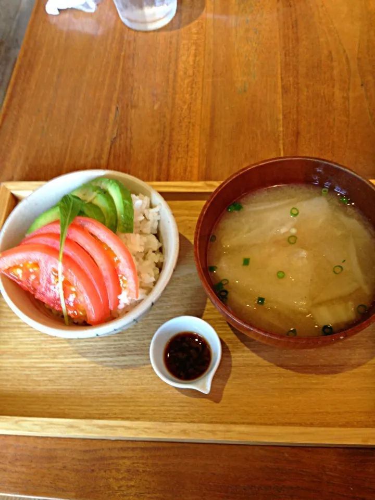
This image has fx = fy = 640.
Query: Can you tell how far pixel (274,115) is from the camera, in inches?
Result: Roughly 22.6 inches from the viewpoint.
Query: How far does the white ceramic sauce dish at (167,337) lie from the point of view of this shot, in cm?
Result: I'd estimate 46.9 centimeters.
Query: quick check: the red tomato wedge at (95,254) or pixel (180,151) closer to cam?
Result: The nearer one is the red tomato wedge at (95,254).
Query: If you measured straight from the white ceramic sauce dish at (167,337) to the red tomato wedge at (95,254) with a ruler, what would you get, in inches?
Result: Somewhere around 3.2 inches.
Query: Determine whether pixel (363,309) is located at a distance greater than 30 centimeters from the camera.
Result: Yes.
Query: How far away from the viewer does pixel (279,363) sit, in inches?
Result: Looks like 18.0 inches.
